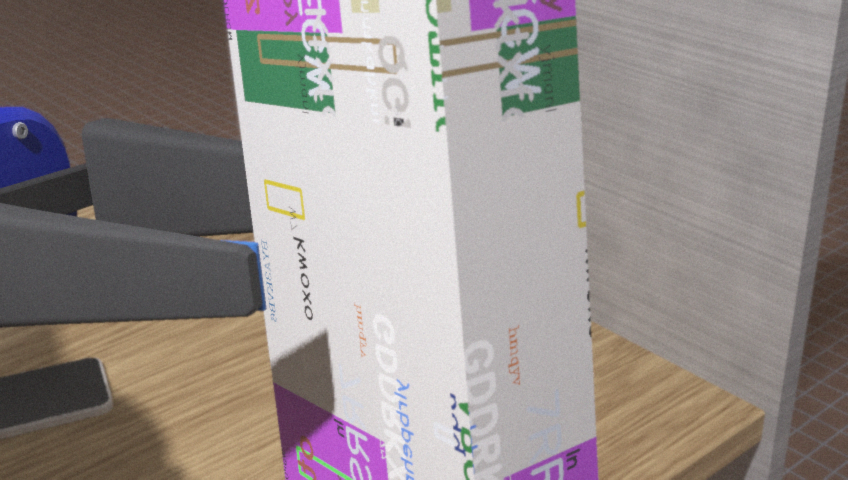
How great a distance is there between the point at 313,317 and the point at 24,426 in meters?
0.587

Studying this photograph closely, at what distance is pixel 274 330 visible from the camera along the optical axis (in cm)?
29.1

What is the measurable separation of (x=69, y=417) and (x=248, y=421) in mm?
128

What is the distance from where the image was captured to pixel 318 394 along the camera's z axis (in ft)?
0.916

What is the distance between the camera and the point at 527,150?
225 mm

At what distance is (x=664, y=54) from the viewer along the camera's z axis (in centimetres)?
76.3

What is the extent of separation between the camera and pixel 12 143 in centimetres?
33.6

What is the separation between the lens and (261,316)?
0.926 metres

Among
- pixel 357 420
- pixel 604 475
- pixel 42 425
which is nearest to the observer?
pixel 357 420

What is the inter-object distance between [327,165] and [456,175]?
45 mm

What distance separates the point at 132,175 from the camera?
34.7 cm

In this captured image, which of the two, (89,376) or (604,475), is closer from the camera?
(604,475)

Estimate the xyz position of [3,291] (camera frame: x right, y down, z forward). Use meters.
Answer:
(-0.099, 0.012, 0.264)

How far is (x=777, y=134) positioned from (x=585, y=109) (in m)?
0.164

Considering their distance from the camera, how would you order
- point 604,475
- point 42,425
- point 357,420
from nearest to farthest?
point 357,420 < point 604,475 < point 42,425

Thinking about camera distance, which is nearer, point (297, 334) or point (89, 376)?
point (297, 334)

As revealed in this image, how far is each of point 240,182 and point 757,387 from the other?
1.848ft

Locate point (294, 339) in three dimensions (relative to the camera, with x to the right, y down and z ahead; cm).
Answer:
(-3.3, 2.5, 28.3)

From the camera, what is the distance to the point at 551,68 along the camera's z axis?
0.225 m

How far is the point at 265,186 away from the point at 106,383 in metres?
0.601

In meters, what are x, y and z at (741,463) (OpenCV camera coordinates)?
(0.235, 0.166, 0.831)

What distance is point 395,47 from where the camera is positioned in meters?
0.219
